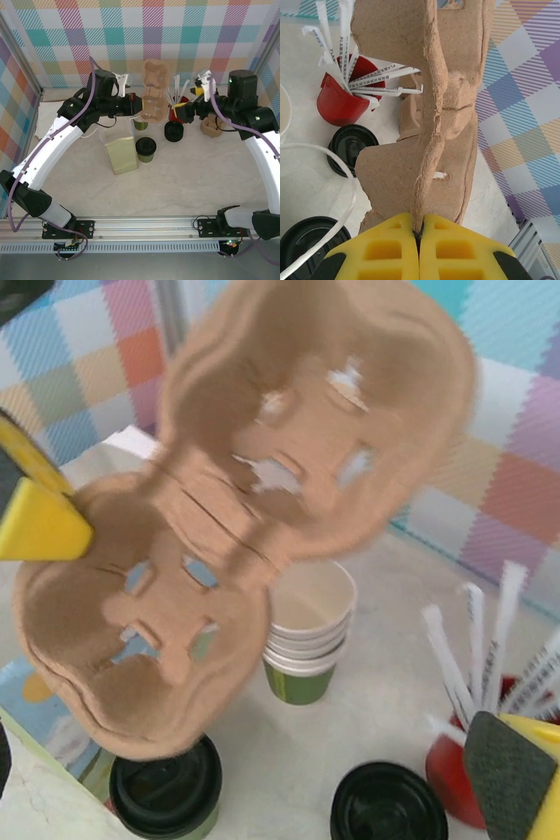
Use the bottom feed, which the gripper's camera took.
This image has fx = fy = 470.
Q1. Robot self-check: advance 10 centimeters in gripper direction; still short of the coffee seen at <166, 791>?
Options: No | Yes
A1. Yes

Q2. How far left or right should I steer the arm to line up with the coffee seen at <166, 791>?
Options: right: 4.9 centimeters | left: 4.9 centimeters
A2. left: 4.9 centimeters

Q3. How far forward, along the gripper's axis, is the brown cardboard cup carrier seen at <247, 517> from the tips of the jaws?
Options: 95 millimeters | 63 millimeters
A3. 95 millimeters

